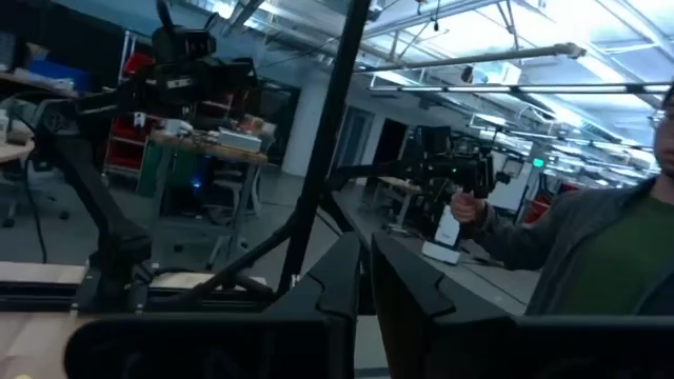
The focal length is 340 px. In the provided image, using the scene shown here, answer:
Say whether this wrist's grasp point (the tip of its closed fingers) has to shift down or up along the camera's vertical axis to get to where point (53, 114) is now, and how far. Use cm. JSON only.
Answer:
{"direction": "up", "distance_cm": 17.4}

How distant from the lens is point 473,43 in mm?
4005

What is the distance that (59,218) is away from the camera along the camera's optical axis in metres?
2.786

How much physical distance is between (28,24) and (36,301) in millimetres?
4234

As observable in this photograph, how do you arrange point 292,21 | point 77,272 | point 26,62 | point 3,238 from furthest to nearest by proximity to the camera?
point 292,21 > point 26,62 > point 3,238 > point 77,272

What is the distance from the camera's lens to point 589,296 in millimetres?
752

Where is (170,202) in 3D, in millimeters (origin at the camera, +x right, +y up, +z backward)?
(-1404, -78, -2813)

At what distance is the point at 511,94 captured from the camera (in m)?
4.482

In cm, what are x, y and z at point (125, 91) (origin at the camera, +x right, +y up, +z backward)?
(-38.3, 18.3, -60.5)

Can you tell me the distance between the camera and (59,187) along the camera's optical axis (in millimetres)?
3100

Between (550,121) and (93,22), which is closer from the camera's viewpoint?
(93,22)

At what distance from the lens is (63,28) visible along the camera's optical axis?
3547mm

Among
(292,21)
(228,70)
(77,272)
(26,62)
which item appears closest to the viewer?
(228,70)

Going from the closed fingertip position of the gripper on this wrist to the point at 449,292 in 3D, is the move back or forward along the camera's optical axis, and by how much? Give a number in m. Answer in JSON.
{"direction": "back", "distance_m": 0.043}

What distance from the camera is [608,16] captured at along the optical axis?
299.2 centimetres

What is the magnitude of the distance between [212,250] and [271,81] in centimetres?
288.3

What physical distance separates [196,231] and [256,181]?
631mm

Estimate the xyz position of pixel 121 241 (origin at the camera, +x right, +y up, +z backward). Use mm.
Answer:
(-419, -93, -651)

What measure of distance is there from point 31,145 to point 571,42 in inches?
164.22

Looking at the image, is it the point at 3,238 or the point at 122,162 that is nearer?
the point at 3,238

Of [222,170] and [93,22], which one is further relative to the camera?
[93,22]

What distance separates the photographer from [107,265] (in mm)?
661

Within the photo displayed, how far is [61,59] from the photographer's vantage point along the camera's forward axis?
3569 mm

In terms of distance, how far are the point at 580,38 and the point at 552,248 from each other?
3467mm

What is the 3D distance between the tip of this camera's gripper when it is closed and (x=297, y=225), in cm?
71.1

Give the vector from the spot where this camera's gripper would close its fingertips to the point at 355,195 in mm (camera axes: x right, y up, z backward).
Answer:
(236, -13, -5200)

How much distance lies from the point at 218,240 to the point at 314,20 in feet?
10.041
